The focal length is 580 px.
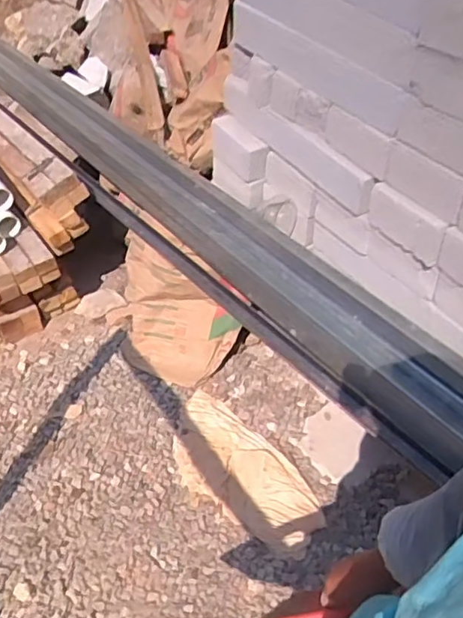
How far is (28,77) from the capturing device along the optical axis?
211.2 cm

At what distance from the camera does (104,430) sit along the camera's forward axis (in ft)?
5.061

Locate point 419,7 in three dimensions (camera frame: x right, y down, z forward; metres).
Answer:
(0.293, -0.468, 0.937)

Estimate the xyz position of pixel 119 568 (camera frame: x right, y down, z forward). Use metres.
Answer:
(-0.252, 0.584, 1.269)

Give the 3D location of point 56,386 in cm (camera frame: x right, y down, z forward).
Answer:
(-51.3, 22.8, 166.5)

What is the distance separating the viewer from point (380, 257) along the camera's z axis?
4.084ft

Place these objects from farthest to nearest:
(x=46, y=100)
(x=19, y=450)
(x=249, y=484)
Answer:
1. (x=46, y=100)
2. (x=19, y=450)
3. (x=249, y=484)

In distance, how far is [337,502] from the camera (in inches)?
53.30

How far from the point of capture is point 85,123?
1.831 meters

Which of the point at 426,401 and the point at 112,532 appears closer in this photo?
the point at 426,401

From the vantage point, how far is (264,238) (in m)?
1.410

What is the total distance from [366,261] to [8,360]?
1127 millimetres

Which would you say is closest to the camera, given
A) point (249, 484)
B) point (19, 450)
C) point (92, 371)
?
point (249, 484)

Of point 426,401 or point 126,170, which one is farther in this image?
point 126,170

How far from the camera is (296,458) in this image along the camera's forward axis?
143.4 cm

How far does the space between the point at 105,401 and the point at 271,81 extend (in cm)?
93.6

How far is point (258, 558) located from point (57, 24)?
77.42 inches

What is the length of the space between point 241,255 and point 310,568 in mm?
734

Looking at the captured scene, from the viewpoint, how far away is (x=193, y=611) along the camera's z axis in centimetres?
120.1

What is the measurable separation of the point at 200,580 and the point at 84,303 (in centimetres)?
99.4

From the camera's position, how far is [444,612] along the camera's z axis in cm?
27.9

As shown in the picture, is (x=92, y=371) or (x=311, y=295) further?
(x=92, y=371)

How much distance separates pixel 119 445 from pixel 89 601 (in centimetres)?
40.0
